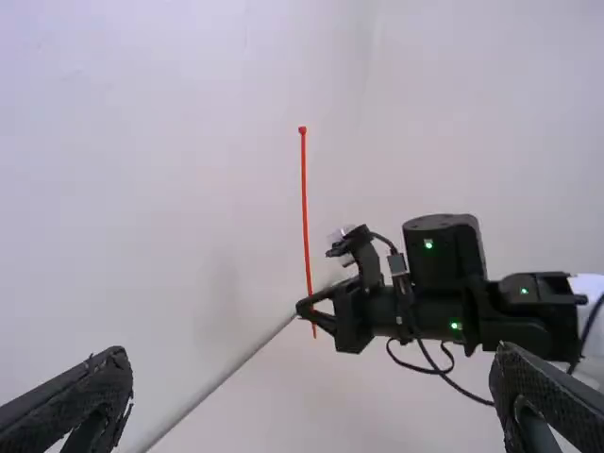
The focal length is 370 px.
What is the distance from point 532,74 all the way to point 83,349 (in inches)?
36.68

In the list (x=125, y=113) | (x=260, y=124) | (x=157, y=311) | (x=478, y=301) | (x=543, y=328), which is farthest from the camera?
(x=260, y=124)

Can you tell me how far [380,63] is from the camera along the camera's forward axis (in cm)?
90.3

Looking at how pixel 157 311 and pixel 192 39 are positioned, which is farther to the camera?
pixel 157 311

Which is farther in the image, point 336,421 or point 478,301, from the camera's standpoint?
point 336,421

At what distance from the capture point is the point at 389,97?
0.915 meters

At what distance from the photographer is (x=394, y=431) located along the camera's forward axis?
654 millimetres

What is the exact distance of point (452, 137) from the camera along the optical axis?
868 mm

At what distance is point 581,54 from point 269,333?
86.3 centimetres

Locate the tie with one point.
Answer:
[304,216]

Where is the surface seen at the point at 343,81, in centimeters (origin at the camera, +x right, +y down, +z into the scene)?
(7.7, -33.7, 83.6)

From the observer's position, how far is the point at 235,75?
1.767 ft

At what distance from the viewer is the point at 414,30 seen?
0.849m

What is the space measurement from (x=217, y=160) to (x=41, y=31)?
0.865 ft

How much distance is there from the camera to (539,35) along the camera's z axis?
73.8cm

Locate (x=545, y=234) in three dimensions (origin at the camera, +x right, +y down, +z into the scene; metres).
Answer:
(0.530, 0.010, 0.825)

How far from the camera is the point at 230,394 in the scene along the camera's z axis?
68.4cm

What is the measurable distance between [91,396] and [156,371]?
1.812 ft
